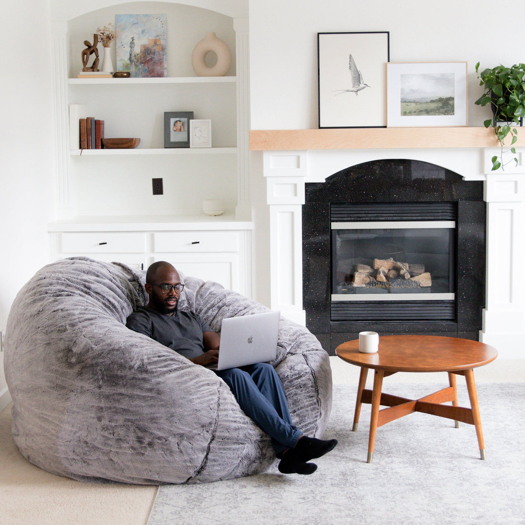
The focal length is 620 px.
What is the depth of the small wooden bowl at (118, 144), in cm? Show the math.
Edge pixels: (101, 142), (139, 142)
True size ~ 27.1 cm
Apparent size = 139 - 101 = 38 px
Distance = focal length * true size / apparent size = 620 * 27.1 / 38 = 442.2 cm
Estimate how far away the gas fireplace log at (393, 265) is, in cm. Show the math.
Edge pixels: (373, 265), (410, 275)
True size ~ 25.6 cm
Apparent size = sqrt((410 - 373)**2 + (275 - 265)**2) = 38 px
Distance = focal length * true size / apparent size = 620 * 25.6 / 38 = 417.7 cm
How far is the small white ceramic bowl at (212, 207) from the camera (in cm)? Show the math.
Edge pixels: (202, 207), (225, 207)
True size ~ 16.5 cm
Apparent size = 225 - 202 = 23 px
Distance = focal length * true size / apparent size = 620 * 16.5 / 23 = 444.8 cm
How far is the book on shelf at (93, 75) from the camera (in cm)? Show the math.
Edge pixels: (78, 74), (112, 74)
True size ~ 24.5 cm
Apparent size = 112 - 78 = 34 px
Distance = focal length * true size / apparent size = 620 * 24.5 / 34 = 446.8 cm
